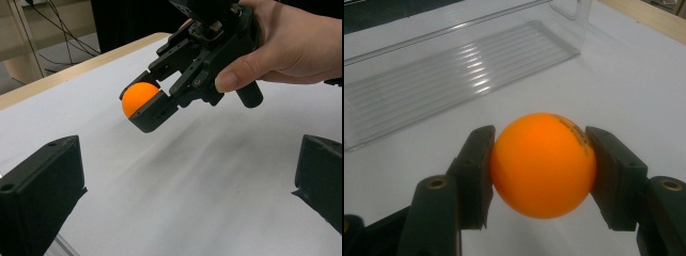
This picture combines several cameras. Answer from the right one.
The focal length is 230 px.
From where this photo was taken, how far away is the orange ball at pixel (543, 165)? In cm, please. About 6.6cm.
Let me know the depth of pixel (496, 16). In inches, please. About 6.9in.
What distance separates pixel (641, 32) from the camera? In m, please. About 0.286m.
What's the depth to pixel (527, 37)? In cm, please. About 28.4cm.
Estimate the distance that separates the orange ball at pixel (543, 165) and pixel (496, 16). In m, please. About 0.147m.
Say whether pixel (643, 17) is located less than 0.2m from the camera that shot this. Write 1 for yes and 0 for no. 0
